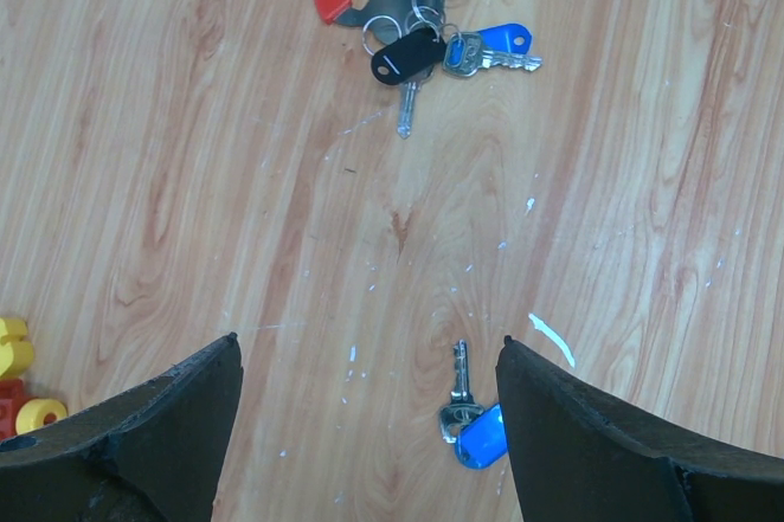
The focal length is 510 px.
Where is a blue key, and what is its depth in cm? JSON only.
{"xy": [481, 443], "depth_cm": 25.8}
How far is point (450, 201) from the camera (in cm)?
28.2
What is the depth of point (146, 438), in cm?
8.4
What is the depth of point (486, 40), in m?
0.284
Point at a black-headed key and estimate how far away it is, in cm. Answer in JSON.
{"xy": [415, 52], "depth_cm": 28.1}
